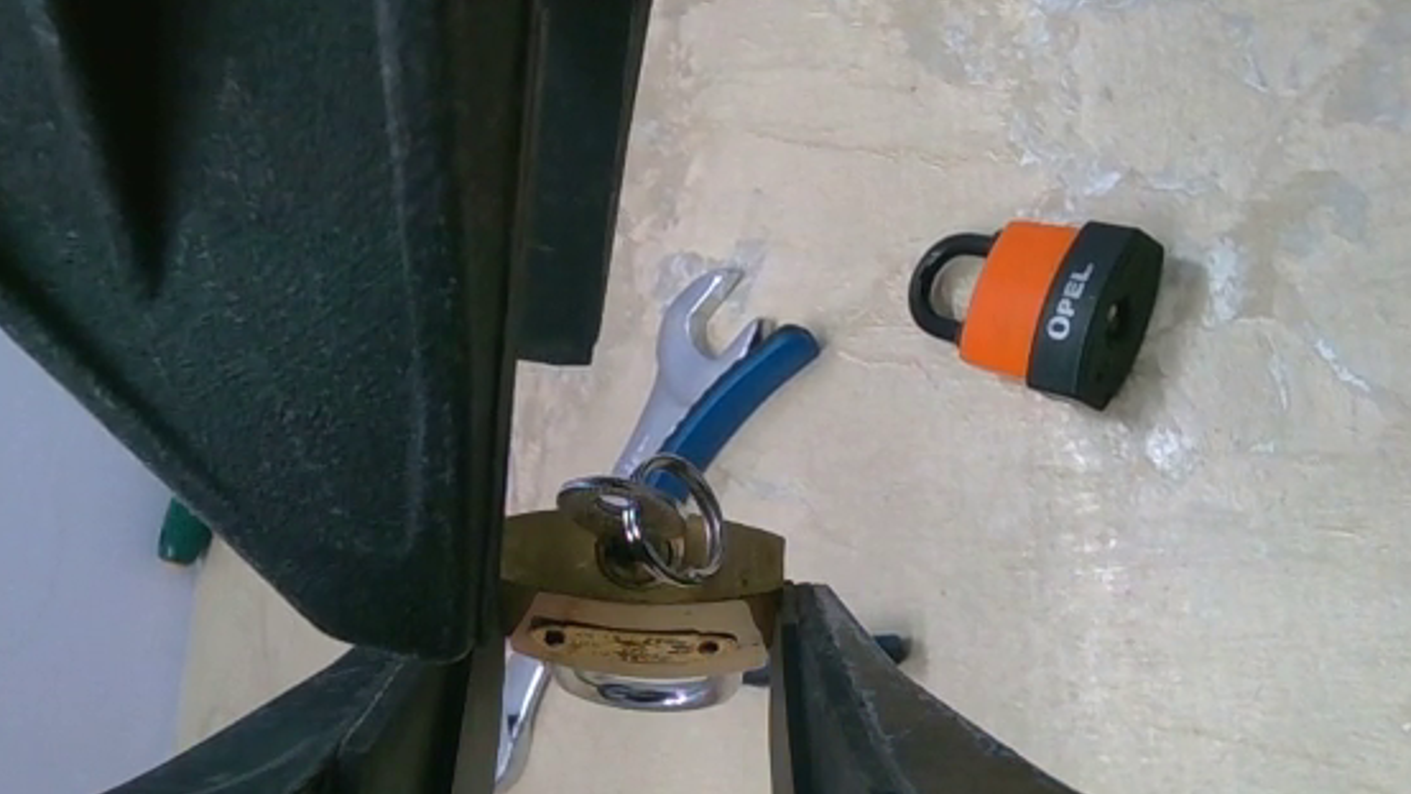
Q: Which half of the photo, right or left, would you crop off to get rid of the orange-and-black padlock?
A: right
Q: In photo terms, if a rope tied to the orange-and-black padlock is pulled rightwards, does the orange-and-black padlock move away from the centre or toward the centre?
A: away from the centre
